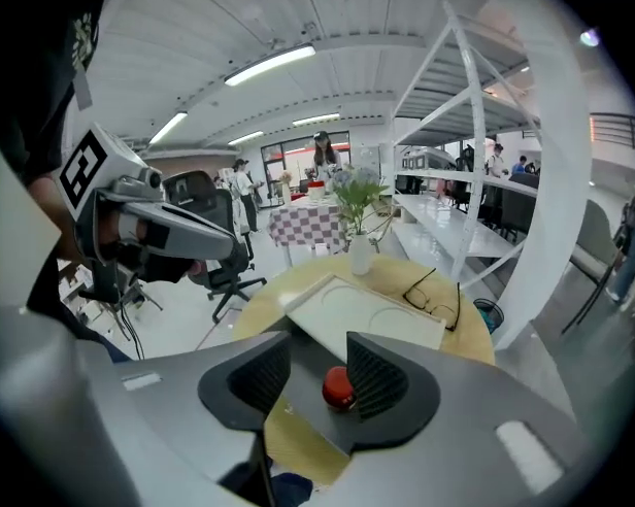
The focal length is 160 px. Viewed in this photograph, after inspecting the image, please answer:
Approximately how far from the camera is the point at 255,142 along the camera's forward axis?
453.4 cm

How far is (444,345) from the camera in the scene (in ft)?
0.74

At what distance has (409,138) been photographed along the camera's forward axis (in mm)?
1377

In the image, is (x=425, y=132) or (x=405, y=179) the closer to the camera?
(x=425, y=132)

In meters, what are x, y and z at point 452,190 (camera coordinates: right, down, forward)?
(2.221, -1.051, 2.006)

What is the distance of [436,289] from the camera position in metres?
0.36

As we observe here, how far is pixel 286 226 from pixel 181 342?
142.9 cm

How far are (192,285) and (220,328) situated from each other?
3.477 ft

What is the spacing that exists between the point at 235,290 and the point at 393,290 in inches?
54.76

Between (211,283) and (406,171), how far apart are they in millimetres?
2192

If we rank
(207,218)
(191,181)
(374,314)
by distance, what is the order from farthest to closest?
(207,218)
(191,181)
(374,314)

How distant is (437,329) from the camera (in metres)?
0.19

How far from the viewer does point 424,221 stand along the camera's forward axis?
3.854 feet

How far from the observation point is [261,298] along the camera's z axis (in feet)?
1.36

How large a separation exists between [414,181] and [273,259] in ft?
15.21

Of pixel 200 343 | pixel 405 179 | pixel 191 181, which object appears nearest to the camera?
pixel 191 181

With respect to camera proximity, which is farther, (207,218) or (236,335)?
(207,218)

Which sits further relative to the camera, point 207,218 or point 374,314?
point 207,218

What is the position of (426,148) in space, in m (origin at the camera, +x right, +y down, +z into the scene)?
(1.062, -1.023, 1.175)

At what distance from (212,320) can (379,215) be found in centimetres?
360.8

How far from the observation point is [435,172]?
2.854 feet

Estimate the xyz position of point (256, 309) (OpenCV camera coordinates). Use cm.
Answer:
(-16.0, 14.7, 37.8)

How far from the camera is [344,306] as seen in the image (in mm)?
272
